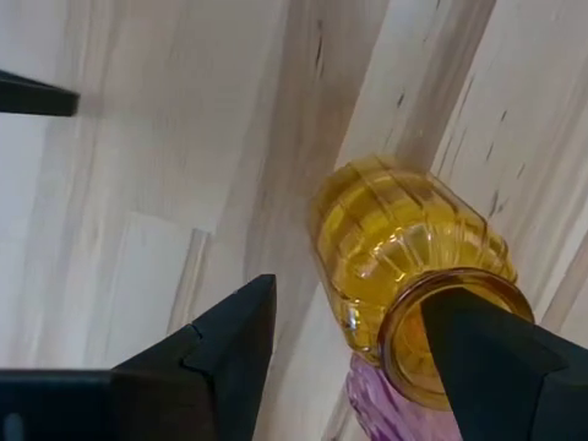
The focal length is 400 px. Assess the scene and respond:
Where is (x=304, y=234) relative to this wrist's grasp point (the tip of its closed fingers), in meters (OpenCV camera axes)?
(-0.012, -0.013, 0.087)

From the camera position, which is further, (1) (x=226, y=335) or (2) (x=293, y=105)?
(2) (x=293, y=105)

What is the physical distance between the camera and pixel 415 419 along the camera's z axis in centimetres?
13.7

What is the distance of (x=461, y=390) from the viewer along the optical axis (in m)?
0.082

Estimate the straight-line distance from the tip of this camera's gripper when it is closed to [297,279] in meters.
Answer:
0.095

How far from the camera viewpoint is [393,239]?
0.350 feet

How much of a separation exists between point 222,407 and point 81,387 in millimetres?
33

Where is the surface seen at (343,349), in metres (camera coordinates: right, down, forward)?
(0.027, 0.069, 0.210)

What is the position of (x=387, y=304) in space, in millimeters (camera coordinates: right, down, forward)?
(24, 21, 100)

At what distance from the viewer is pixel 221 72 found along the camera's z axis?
17.9 cm

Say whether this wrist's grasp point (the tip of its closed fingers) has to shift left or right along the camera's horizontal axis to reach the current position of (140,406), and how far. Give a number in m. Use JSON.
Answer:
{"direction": "left", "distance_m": 0.032}

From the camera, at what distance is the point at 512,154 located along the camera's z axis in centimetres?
18.2

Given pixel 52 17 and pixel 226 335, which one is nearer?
pixel 226 335

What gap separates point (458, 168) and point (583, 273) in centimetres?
8.9

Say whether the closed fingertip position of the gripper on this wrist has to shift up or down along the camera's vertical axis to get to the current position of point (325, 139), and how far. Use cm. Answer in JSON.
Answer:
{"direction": "up", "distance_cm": 5.8}

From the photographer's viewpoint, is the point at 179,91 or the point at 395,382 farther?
the point at 179,91

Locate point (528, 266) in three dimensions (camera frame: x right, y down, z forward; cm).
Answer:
(12.1, 2.4, 19.5)

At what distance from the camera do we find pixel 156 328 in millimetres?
211

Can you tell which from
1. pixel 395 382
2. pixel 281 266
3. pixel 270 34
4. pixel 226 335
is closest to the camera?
pixel 226 335

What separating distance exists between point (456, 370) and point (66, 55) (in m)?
0.197

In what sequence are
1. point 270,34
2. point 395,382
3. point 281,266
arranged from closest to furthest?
point 395,382, point 270,34, point 281,266

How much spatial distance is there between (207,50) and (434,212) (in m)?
0.125

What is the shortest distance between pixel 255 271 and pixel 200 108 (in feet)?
0.269

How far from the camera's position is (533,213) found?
0.618 ft

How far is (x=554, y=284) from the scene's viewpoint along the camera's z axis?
19.7cm

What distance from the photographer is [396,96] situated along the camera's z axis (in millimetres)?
178

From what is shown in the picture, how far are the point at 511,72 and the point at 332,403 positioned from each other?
7.53 inches
